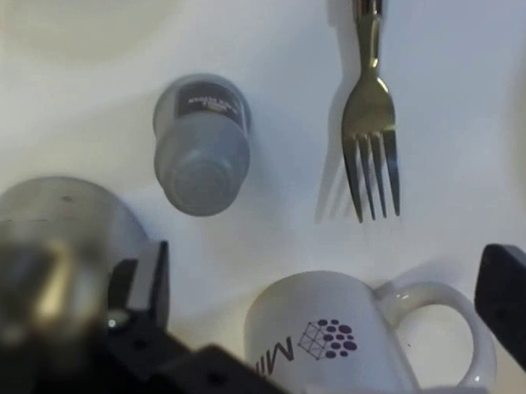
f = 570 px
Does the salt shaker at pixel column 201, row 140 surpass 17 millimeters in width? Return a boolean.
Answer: true
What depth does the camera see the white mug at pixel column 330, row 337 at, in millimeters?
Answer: Looks like 232 millimeters.
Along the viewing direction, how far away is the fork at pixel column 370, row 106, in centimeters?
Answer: Around 24.8 centimeters.
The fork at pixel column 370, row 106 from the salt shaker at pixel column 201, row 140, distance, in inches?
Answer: I get 3.6 inches.
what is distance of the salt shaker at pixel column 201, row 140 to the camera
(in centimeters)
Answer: I'd say 19.6 centimeters.
